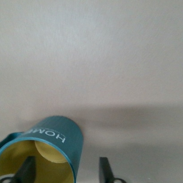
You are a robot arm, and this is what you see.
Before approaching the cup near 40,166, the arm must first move 4.2 cm left and 3.5 cm down.
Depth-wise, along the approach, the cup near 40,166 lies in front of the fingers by 6.7 cm.
